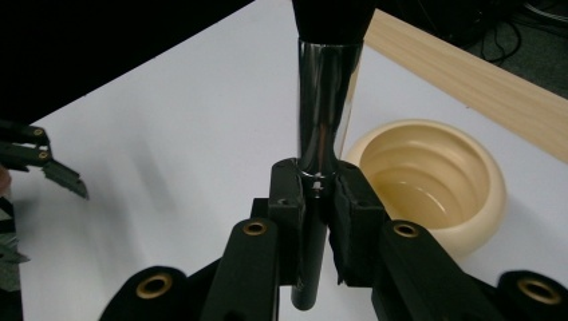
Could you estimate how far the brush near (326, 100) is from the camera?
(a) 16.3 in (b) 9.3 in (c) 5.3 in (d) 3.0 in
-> (d)
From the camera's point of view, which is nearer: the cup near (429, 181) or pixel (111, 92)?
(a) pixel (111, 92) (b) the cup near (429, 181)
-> (b)
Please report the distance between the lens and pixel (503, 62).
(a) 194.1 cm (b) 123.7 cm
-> (b)
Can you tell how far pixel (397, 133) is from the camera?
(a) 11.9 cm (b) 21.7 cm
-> (b)
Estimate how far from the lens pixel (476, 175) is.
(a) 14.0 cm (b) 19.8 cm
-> (b)
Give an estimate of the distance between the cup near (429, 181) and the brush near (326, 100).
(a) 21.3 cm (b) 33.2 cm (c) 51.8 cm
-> (a)
